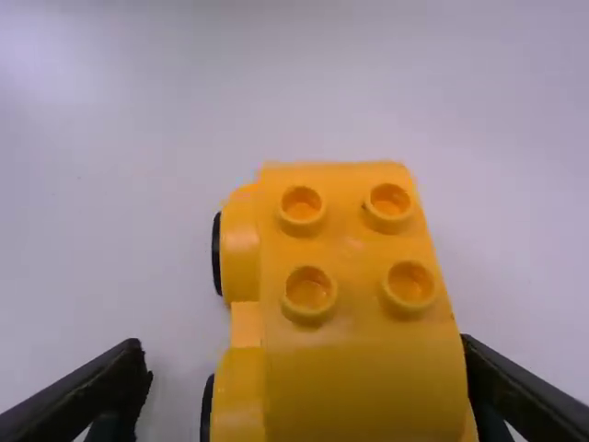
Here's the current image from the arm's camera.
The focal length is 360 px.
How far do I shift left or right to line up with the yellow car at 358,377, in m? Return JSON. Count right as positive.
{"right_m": 0.011}
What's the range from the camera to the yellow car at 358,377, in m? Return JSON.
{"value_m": 0.067}
